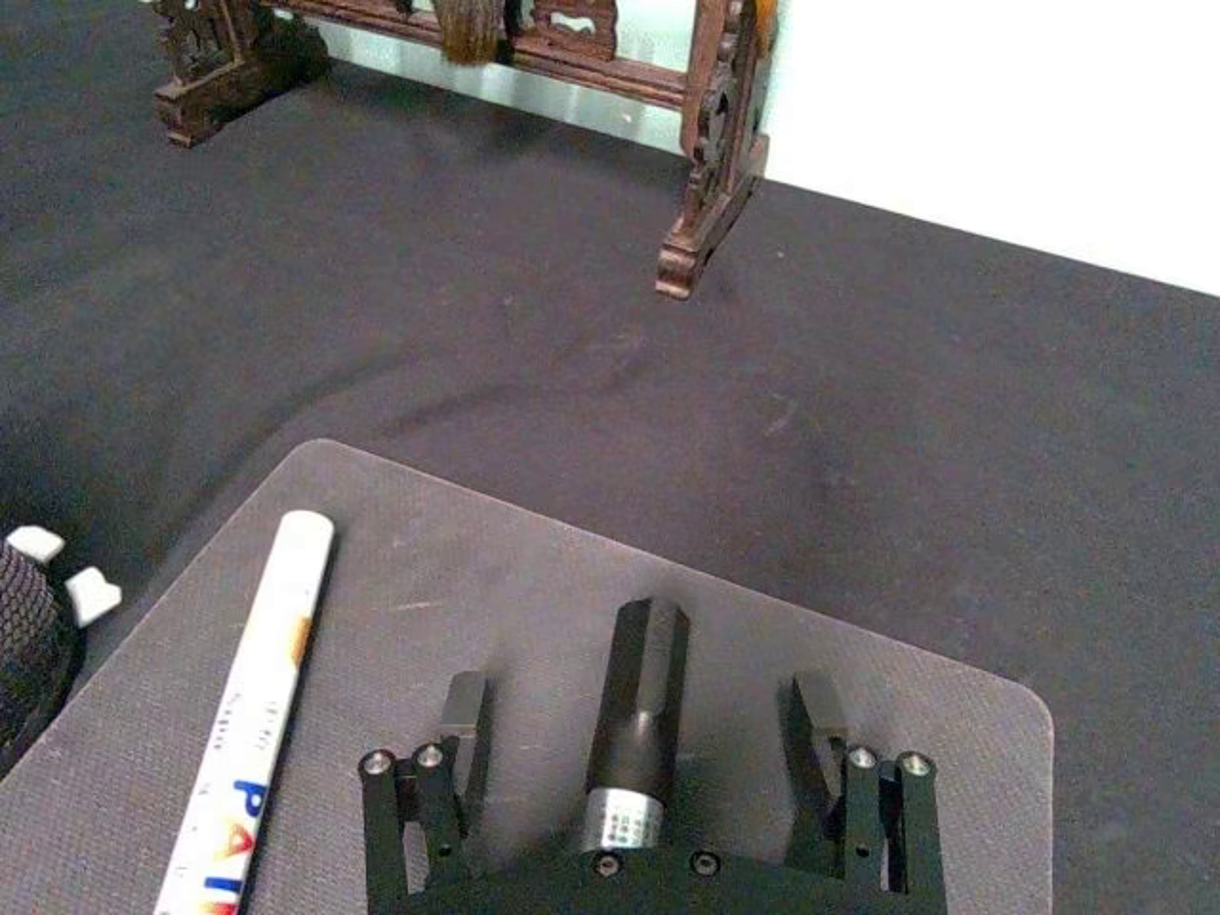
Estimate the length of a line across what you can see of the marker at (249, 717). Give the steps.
Real span ≈ 1.6 cm
Edge pixels: (217, 708), (285, 728)
Span in pixels = √((285 − 217)² + (728 − 708)²) = 71 px
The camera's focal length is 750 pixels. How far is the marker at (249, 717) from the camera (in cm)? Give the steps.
Depth = focal length × real span ÷ span in pixels = 750 × 1.6 ÷ 71 = 16.9 cm
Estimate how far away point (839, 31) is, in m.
0.290
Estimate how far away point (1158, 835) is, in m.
0.171
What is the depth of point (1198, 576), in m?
0.214
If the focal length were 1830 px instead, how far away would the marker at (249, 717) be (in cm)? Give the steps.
Depth = focal length × real span ÷ span in pixels = 1830 × 1.6 ÷ 71 = 41.2 cm
